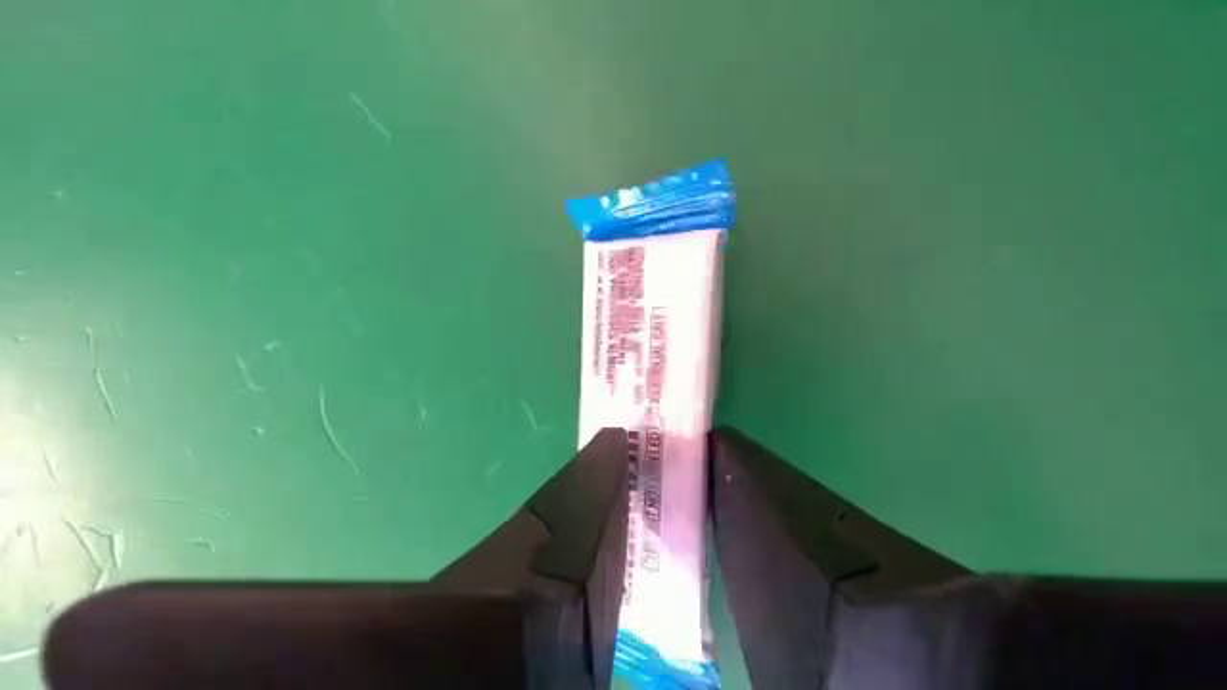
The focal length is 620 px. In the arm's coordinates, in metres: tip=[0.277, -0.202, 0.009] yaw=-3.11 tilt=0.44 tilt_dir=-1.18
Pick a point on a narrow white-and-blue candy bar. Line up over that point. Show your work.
Narrow white-and-blue candy bar: pixel (652, 365)
Spot straight below the gripper: (675, 458)
Offset right in the image ≈ -0.003 m
Offset up in the image ≈ 0.016 m
Image right, in the arm's axes = (cos(yaw), sin(yaw)) = (cos(-3.11), sin(-3.11)) = (-1.000, -0.032)
Image up, in the arm's axes = (-sin(yaw), cos(yaw)) = (0.032, -1.000)
Move = offset right × image right + offset up × image up = -0.003 × (-1.000, -0.032) + 0.016 × (0.032, -1.000) = (0.004, -0.016) m
New position = tip + move = (0.277, -0.202) + (0.004, -0.016) = (0.281, -0.218) m
Length of the move = √(0.004² + (-0.016)²) = 0.016 m
Lined up to begin with (within 0.02 m)? 0.016 < 0.02, so yes
